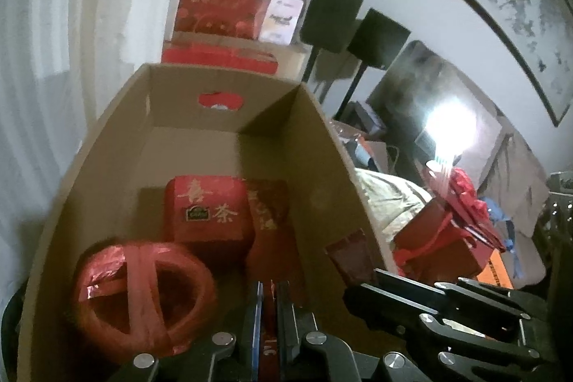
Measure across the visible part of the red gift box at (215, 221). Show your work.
True span: about 7.3 cm
Edges: (164, 221), (251, 221)
Span in the image = 251 - 164 = 87 px
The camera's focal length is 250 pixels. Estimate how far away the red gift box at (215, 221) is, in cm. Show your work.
Depth = focal length * true span / span in the image = 250 * 7.3 / 87 = 21.0 cm
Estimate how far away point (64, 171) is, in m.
0.30
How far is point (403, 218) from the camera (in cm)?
39.6
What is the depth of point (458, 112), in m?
0.77
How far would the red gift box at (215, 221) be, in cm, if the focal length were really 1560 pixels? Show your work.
Depth = focal length * true span / span in the image = 1560 * 7.3 / 87 = 130.9 cm
